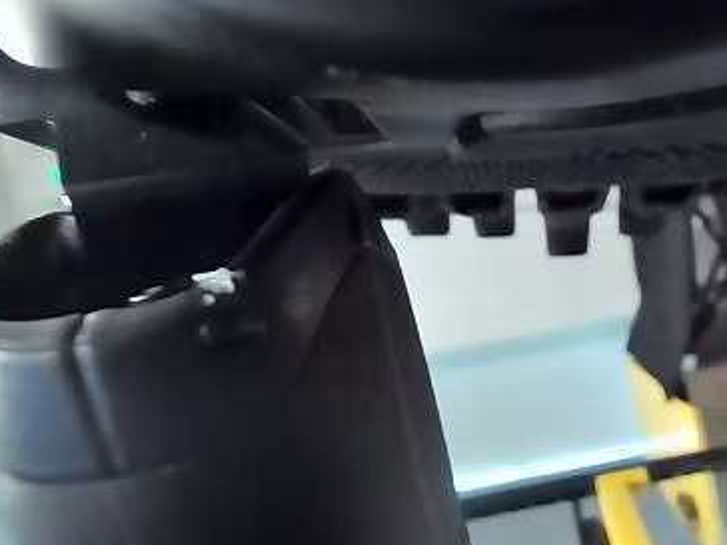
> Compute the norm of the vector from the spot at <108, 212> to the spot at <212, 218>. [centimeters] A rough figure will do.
1 centimeter.
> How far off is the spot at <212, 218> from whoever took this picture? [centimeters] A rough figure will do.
7 centimeters.
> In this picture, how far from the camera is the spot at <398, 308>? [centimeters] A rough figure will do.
8 centimeters.
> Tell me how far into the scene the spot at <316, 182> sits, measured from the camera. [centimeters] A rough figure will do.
7 centimeters.
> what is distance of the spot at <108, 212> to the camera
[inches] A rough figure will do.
3 inches.
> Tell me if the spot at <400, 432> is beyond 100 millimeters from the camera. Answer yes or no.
No.
